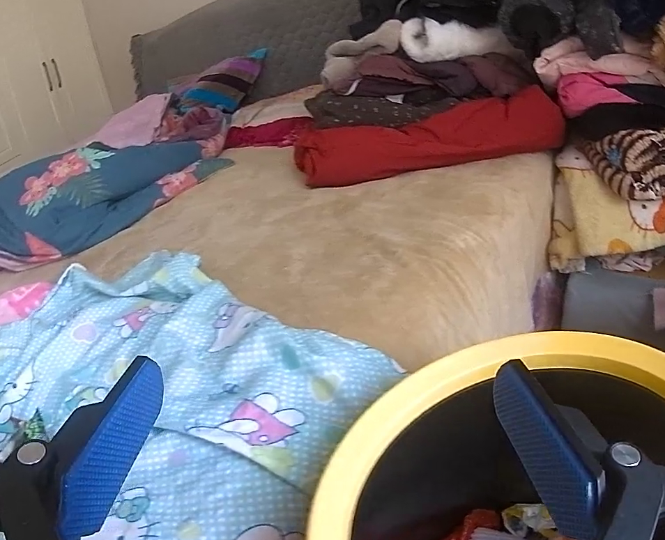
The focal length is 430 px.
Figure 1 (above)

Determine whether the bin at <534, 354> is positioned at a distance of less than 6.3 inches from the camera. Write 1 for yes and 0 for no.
0
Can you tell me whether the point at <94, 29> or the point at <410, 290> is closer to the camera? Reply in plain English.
It's the point at <410, 290>.
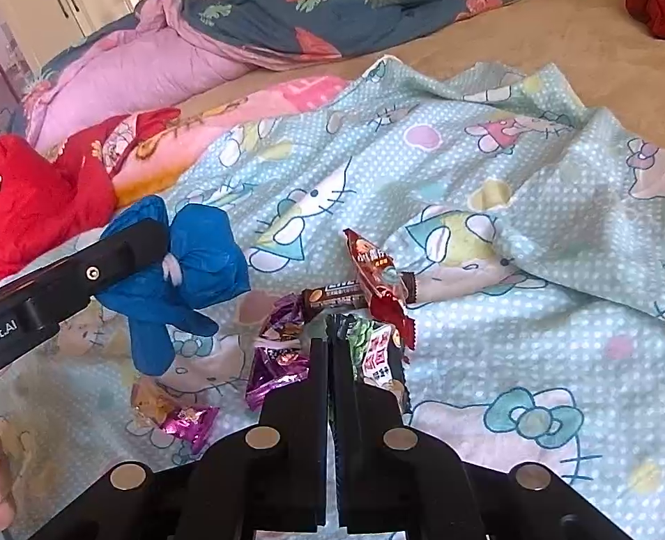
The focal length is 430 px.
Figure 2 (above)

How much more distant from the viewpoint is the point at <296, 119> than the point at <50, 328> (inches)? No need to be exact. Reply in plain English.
About 13 inches.
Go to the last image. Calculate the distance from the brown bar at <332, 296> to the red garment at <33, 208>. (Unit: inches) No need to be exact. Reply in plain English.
That's roughly 20 inches.
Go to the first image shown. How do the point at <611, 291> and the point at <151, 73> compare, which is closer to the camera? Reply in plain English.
I'd say the point at <611, 291>.
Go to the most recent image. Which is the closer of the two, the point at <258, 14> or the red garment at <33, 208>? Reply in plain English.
Going with the red garment at <33, 208>.
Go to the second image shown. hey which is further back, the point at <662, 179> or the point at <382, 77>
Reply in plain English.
The point at <382, 77> is the more distant one.
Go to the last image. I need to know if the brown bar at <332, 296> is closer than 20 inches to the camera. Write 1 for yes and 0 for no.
1
